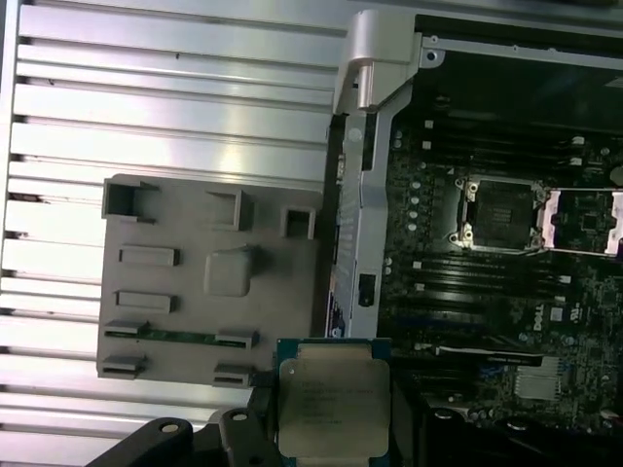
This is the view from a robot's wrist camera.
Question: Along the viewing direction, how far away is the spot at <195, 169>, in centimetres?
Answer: 39.5 cm

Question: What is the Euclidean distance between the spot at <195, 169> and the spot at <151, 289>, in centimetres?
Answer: 12.9 cm

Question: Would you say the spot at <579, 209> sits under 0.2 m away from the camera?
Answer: no

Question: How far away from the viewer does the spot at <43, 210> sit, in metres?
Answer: 0.391 m

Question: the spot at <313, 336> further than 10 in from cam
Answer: yes

